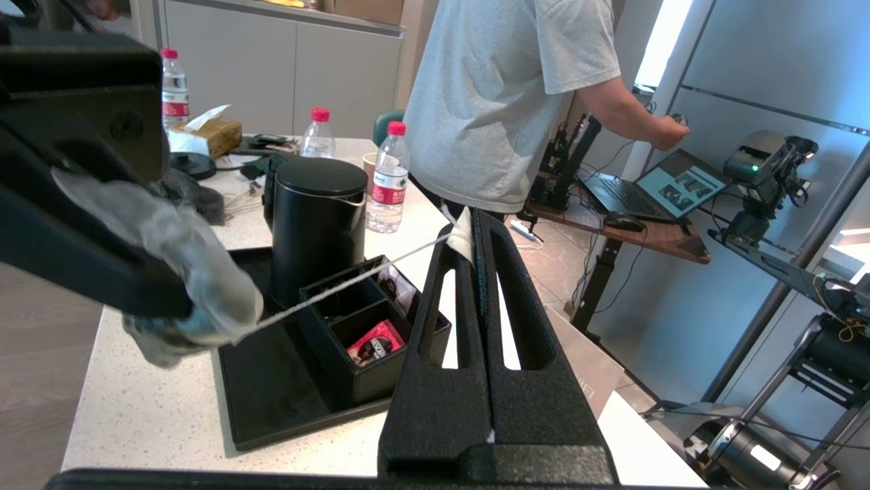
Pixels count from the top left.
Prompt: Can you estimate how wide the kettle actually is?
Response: approx. 0.120 m

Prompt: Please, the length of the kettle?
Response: approx. 0.171 m

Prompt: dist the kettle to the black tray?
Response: approx. 0.206 m

